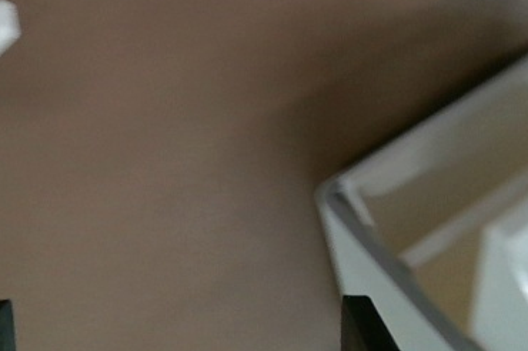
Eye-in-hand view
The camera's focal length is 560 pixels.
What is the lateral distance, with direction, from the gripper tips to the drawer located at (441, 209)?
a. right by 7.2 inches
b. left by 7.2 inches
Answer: a
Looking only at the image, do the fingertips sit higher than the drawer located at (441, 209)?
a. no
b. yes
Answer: a
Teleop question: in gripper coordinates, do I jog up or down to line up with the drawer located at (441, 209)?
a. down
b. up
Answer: a
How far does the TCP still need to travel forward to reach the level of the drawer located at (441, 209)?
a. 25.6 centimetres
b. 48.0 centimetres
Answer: a
